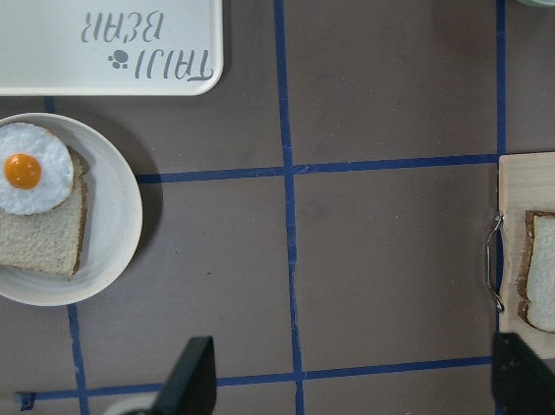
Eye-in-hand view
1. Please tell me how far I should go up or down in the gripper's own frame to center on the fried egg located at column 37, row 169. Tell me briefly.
You'd move 35 mm up.
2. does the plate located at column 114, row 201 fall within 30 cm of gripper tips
no
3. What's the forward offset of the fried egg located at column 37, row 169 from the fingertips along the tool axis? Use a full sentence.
The approach depth from the fingertips to the fried egg located at column 37, row 169 is about 298 mm.
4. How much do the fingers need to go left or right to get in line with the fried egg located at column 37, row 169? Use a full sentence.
The lateral offset of the fried egg located at column 37, row 169 from the gripper fingertips is 290 mm to the left.
